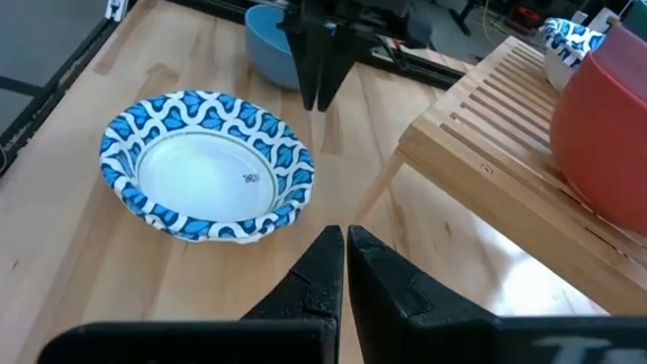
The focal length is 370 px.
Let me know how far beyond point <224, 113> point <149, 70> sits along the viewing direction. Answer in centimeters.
Approx. 6.5 cm

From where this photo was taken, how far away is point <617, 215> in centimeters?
Approx. 21.9 cm

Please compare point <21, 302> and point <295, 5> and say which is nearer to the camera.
Point <21, 302>

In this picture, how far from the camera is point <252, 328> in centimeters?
Approx. 3.5 cm

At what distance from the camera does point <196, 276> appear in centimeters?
Approx. 28.9 cm

